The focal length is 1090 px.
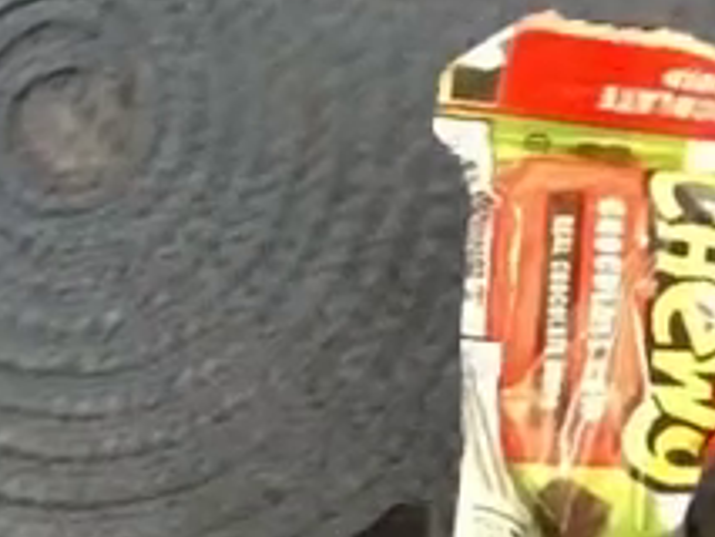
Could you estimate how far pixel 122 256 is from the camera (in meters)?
0.14

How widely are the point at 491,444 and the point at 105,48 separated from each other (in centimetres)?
7.4

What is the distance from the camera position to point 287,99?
0.446 feet

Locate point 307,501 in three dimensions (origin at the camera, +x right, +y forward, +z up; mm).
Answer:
(-6, 130, -28)

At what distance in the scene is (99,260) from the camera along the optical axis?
0.459 feet

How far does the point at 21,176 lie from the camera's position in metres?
0.14

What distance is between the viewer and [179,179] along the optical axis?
5.45 inches

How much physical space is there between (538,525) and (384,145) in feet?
0.17

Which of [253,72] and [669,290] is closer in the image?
[669,290]

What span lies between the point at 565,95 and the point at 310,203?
0.04 m

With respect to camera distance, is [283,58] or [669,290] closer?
[669,290]

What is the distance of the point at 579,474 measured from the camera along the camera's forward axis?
10.0 cm

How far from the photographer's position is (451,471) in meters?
0.13

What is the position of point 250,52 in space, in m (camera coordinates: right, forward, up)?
(-0.013, 0.138, 0.026)

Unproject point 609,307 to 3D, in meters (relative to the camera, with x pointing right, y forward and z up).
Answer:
(0.024, 0.102, -0.004)

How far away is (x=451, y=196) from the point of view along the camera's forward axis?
13.0 cm

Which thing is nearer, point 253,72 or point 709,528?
point 709,528

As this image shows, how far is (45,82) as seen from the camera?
0.14 meters

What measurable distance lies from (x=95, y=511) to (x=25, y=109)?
52 mm

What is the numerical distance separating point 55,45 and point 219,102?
0.076 feet
